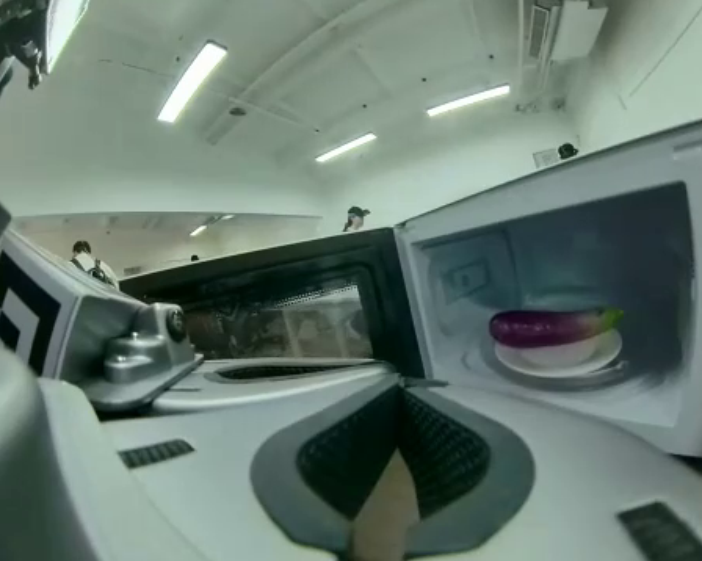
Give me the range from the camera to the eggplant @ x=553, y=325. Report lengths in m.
0.21 m.

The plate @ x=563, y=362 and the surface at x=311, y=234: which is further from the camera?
The surface at x=311, y=234.

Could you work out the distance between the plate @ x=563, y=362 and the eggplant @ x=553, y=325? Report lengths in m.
0.05 m.

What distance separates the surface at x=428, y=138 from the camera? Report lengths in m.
3.83 m.

